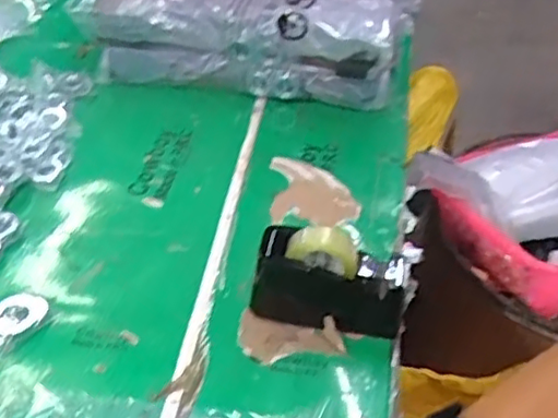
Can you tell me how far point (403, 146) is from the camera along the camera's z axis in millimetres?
686

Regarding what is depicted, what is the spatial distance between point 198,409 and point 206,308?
0.088 m

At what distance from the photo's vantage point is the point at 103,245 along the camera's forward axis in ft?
1.898

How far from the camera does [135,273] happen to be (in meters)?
0.561

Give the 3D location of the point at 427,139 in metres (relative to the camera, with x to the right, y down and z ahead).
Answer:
(0.259, -0.122, 1.205)

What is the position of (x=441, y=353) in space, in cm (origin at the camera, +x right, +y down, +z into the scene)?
(19.5, 17.3, 82.7)

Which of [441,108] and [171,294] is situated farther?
[441,108]

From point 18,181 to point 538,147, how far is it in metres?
0.605

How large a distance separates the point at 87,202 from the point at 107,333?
14.9cm

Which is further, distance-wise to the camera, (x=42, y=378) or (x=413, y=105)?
(x=413, y=105)

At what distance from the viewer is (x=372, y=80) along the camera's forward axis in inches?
26.97

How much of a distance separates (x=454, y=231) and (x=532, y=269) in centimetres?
13.4

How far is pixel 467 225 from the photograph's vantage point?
0.808 metres

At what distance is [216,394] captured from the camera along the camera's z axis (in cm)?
48.2

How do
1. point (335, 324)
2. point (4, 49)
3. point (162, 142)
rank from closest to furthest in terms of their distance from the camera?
1. point (335, 324)
2. point (162, 142)
3. point (4, 49)

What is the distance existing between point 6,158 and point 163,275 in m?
0.197

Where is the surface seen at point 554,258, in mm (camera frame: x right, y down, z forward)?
(280, 50, 706)

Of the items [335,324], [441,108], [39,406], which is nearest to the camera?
[39,406]

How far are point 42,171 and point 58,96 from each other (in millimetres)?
117

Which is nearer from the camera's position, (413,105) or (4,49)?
(4,49)

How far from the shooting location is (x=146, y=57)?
711 millimetres

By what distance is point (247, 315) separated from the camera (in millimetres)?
533

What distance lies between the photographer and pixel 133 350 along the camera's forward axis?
1.661ft
